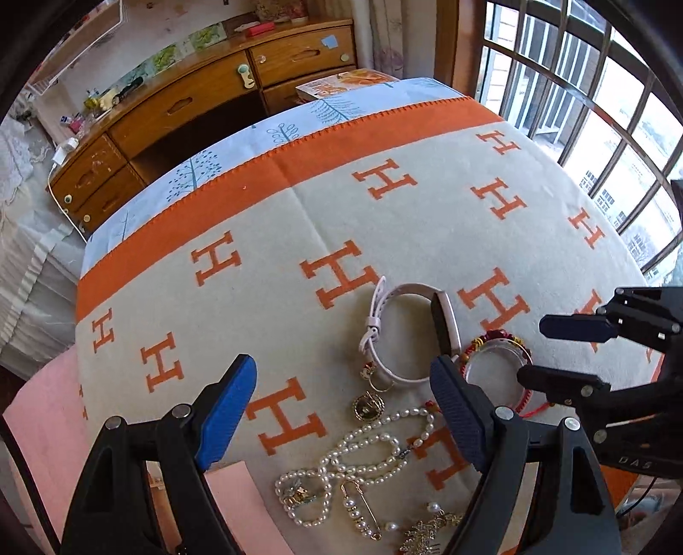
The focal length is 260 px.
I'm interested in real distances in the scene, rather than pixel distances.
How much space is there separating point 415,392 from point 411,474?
5.7 cm

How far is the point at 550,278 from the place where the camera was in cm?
17.1

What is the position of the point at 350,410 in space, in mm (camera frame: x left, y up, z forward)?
(-7, -77, 156)

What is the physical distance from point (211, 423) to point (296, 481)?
108mm

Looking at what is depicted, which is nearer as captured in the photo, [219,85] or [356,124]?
[356,124]

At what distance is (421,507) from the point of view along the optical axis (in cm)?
12.2

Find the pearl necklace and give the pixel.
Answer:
[363, 457]

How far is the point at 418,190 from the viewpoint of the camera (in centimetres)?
22.0

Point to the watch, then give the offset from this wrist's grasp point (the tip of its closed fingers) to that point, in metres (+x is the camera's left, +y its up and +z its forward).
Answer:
(406, 333), offset (-0.045, 0.006, 0.041)

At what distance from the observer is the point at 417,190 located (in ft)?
0.721

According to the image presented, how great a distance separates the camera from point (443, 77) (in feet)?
1.797

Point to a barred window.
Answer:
(598,128)

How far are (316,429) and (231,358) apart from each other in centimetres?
8.0

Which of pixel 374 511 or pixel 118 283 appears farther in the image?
pixel 118 283

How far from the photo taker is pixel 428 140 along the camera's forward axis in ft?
0.821

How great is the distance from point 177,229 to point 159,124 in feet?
2.179

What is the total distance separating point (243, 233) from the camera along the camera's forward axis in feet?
0.731

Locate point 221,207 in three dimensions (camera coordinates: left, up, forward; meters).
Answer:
(0.121, 0.085, 0.242)

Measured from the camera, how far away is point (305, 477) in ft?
0.456

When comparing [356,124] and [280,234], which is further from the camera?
[356,124]

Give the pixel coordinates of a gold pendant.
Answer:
(367, 406)
